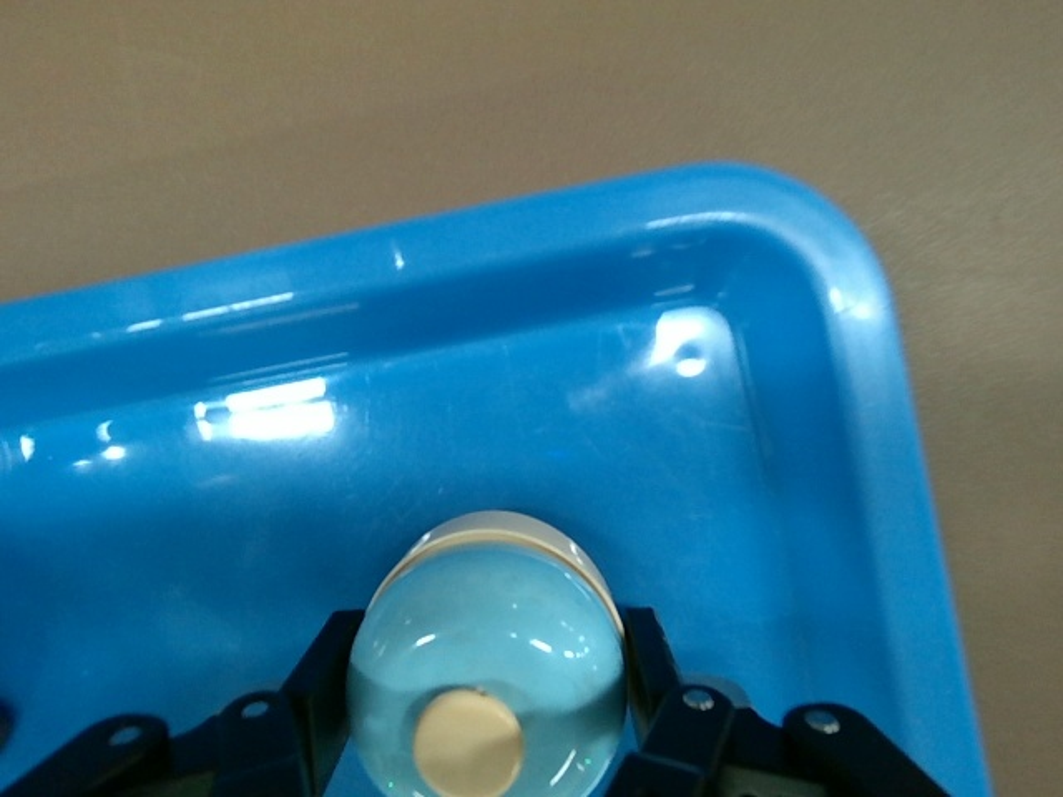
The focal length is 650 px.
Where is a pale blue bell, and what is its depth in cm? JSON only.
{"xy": [490, 638], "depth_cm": 11.8}
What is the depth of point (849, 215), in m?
0.160
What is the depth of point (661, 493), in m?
0.159
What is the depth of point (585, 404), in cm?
16.1
